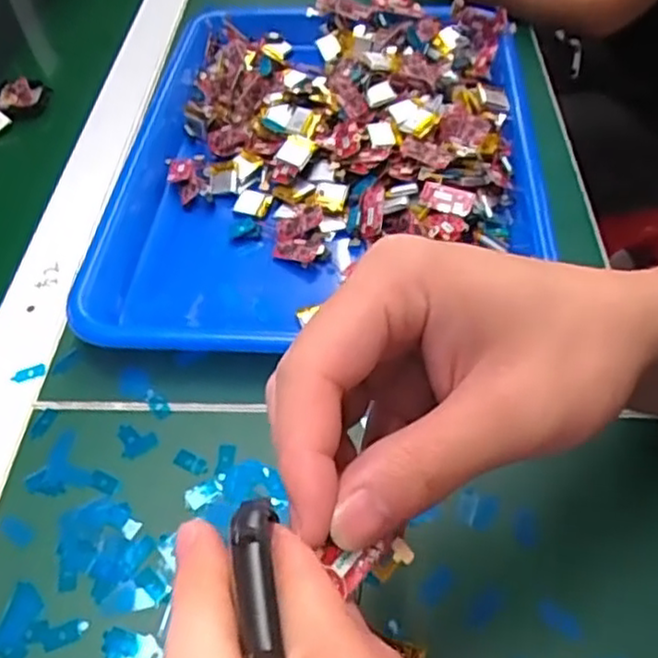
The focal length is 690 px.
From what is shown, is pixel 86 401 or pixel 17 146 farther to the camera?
pixel 17 146

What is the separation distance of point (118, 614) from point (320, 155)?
10.64 inches

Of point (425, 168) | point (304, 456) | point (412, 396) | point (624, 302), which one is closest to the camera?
point (304, 456)

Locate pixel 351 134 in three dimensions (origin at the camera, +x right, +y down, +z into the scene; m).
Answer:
(0.014, -0.120, 0.414)

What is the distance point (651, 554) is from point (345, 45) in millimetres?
387

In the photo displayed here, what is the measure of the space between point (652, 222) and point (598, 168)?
0.386 ft

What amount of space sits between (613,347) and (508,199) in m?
0.212

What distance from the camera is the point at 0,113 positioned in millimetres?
492

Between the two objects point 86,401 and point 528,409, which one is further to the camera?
point 86,401

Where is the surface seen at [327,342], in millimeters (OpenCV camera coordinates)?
(-1, 3, 184)

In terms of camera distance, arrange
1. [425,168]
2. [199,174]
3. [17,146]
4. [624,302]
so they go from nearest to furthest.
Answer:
[624,302] → [425,168] → [199,174] → [17,146]

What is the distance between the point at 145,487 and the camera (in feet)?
1.046

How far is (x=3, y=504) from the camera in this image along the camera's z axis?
31.8 centimetres

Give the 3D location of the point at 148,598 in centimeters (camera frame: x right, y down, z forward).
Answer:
(-7.3, 10.7, 29.0)

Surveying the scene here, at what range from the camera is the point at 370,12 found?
506 mm

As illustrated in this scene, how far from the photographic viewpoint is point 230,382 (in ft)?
1.151

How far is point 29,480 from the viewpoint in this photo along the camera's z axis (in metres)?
0.324

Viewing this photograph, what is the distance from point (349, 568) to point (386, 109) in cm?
31.3

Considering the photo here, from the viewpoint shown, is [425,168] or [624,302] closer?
[624,302]

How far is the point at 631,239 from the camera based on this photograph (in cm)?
89.2

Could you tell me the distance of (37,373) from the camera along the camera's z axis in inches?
14.07

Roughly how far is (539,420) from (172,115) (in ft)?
1.222

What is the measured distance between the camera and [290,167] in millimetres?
414
